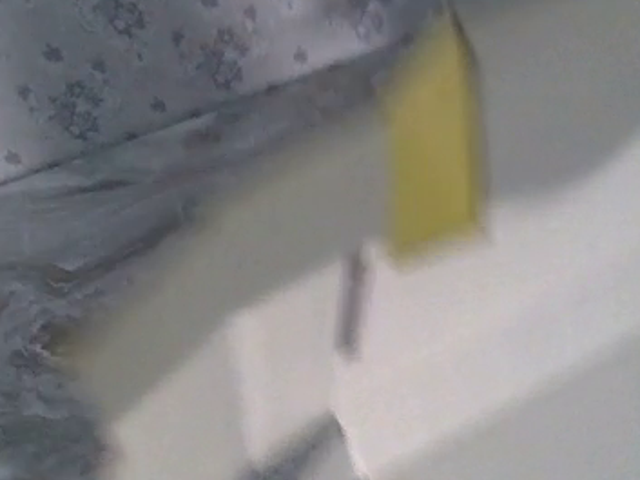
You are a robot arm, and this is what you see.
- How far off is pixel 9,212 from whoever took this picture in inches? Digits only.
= 19.2
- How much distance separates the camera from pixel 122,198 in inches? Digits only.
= 19.0
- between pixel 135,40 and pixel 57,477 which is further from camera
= pixel 135,40
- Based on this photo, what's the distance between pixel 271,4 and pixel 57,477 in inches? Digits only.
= 14.2
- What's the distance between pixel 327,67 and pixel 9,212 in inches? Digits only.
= 10.5
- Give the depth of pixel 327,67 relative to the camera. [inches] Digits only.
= 22.4
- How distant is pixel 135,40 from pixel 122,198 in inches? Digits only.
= 4.5
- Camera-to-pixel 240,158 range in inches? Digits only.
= 19.5
